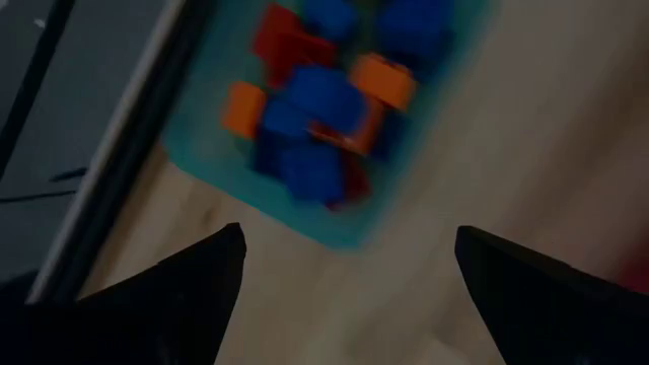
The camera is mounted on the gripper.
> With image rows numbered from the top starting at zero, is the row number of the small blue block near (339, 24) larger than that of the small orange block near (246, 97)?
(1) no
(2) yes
1
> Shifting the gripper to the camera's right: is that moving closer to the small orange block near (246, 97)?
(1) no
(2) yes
1
